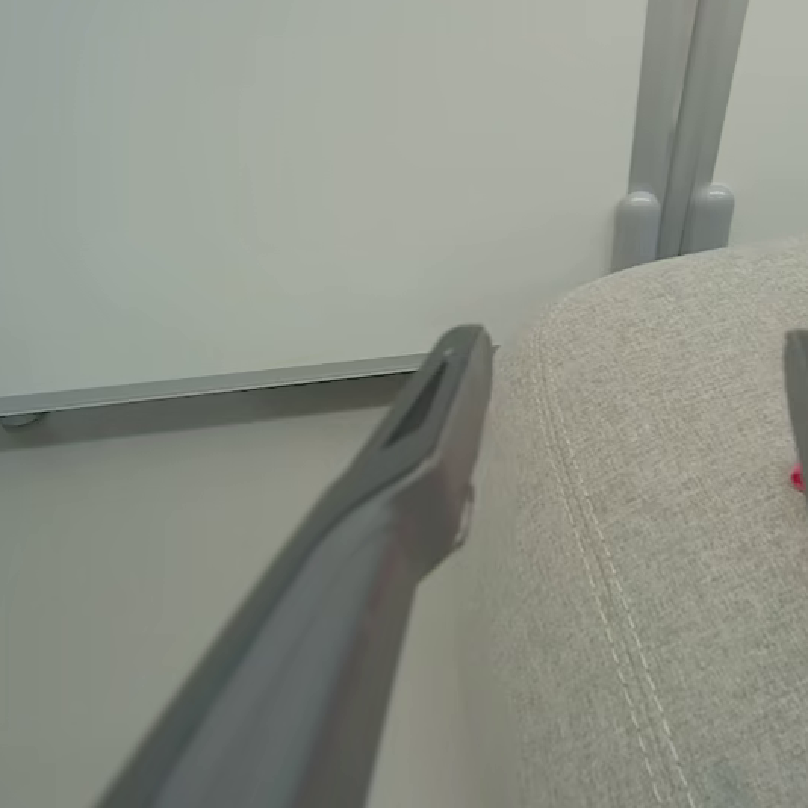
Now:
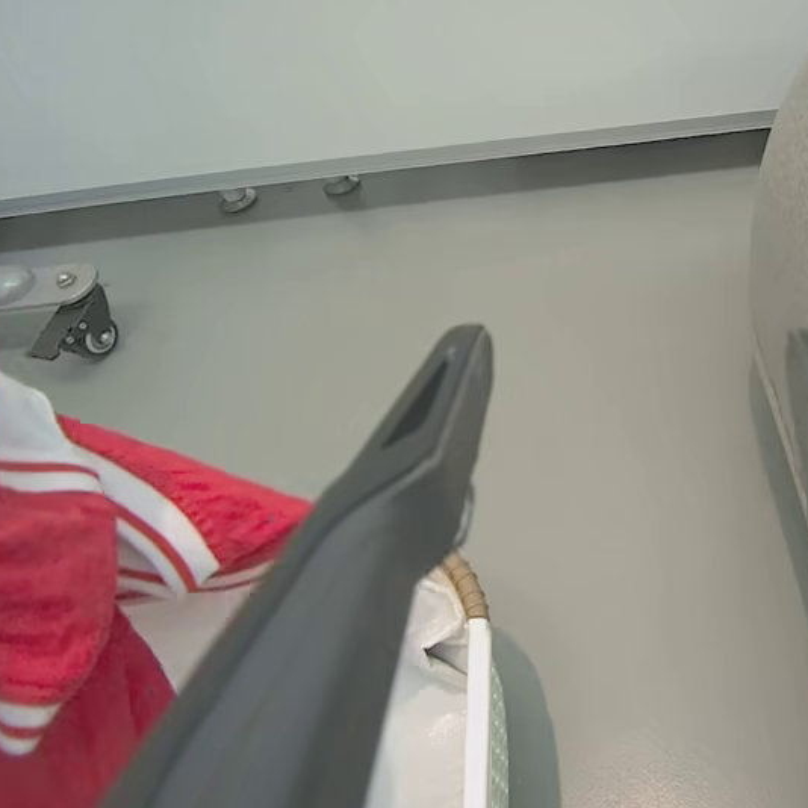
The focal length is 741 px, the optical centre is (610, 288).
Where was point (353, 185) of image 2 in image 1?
[35, 418]
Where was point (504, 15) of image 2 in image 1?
[216, 256]
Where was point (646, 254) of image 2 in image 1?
hidden
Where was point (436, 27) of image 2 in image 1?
[135, 266]
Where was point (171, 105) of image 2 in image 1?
out of view
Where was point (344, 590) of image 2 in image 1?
on the gripper
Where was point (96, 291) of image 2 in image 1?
out of view
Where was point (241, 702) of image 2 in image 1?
on the gripper
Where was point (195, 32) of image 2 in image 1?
out of view
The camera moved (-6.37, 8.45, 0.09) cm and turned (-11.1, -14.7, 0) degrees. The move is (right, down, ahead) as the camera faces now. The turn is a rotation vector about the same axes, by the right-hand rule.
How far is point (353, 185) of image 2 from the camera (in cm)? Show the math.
Same point in image 1: (35, 418)
Lens distortion: too large to triangulate
Depth by eye ~ 78.8 cm
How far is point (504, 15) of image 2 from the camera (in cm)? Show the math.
Same point in image 1: (216, 256)
Lens distortion: small
With the camera's turn undone = (216, 256) rotated by (11.1, 14.7, 0) degrees = (428, 118)
Disparity in y = 118 - 15 = 103 px
Pixels from centre = 118 - 288 = -170 px
Depth = (focal length * move down - pixels from centre * move ahead) / disparity = (741 * 8.45 - (-170) * 0.09) / 103 = (6261.45 - (-15.3)) / 103 = 6276.75 / 103 = 60.9 cm
